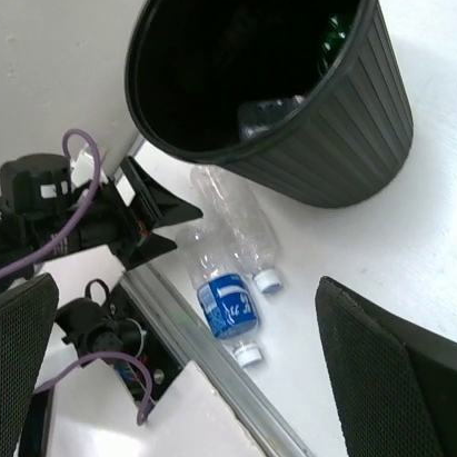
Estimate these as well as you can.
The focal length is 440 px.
how wide the bottle at pixel <221, 290> is, in millimetres? Just the number.
63
Of the bottle at pixel <221, 290> and the bin at pixel <227, 35>, which one is farther from the camera?
bottle
